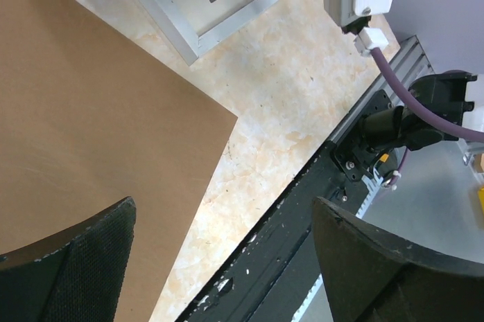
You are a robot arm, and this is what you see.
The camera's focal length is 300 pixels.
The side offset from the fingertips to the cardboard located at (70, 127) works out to 146 millimetres to the left.
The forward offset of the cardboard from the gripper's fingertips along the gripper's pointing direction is 129 millimetres.
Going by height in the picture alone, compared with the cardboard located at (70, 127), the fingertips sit lower.
